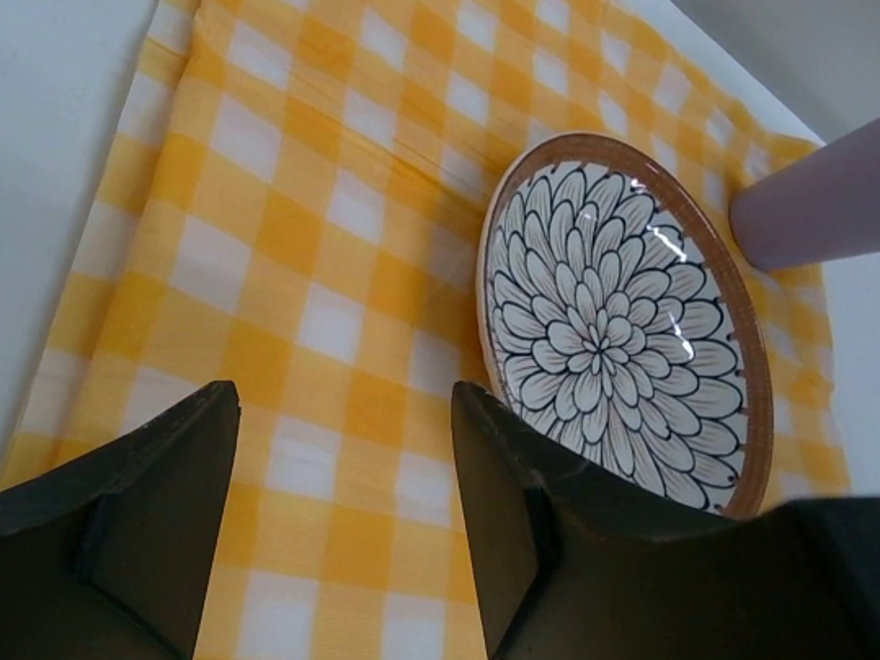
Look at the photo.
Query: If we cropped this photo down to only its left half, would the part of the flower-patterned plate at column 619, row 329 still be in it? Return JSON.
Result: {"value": "no"}
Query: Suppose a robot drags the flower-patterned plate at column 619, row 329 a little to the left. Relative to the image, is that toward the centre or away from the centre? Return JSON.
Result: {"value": "toward the centre"}
